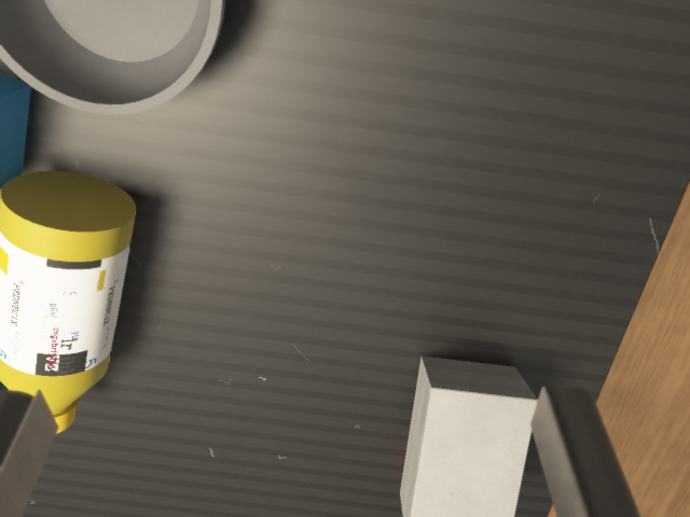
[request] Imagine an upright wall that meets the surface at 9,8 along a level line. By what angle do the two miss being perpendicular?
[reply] ~68 degrees
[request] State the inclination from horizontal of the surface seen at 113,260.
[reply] ~68 degrees
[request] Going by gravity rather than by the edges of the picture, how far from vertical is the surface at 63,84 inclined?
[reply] ~7 degrees
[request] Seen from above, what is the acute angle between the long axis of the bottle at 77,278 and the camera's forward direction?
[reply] ~14 degrees
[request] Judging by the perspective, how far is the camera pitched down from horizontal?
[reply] ~62 degrees
